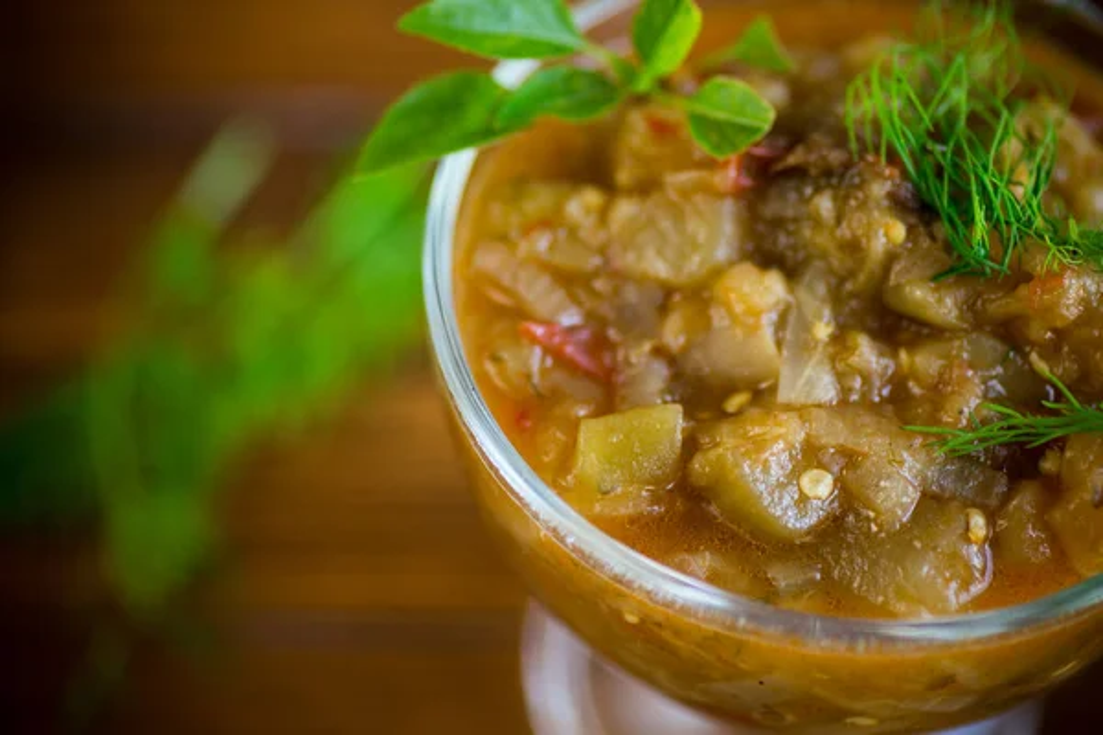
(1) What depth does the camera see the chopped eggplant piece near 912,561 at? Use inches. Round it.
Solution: 9 in
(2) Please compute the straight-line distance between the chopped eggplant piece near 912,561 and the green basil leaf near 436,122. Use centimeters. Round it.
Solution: 8 cm
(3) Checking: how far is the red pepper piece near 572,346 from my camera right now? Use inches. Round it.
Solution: 10 in
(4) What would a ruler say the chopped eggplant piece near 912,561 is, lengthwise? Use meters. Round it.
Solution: 0.02 m
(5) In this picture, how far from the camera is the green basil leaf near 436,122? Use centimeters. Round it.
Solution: 26 cm
